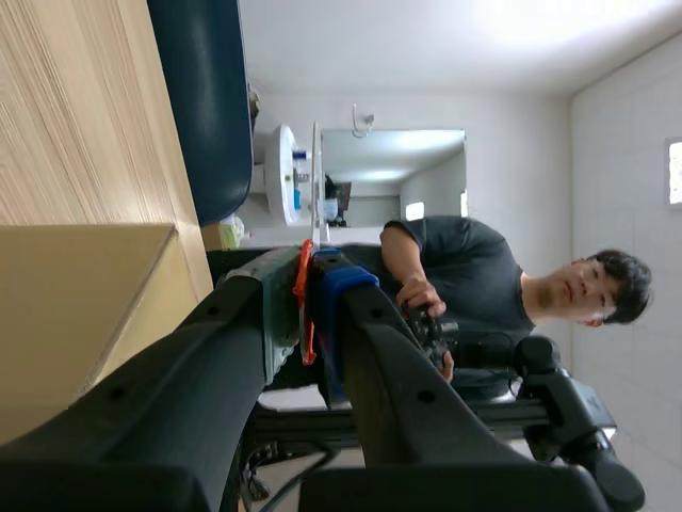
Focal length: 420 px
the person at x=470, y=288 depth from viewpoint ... 1.136 meters
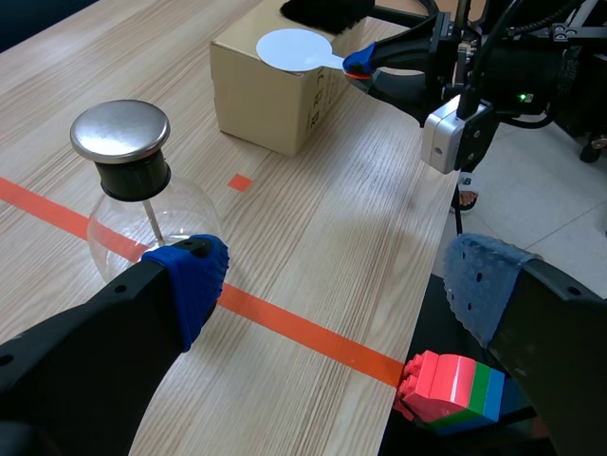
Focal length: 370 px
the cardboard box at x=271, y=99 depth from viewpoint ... 0.355 meters
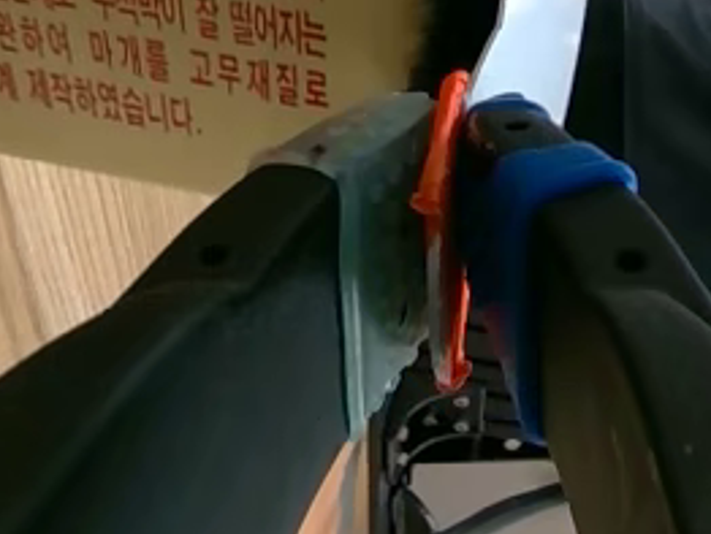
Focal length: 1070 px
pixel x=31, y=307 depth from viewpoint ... 0.277 meters
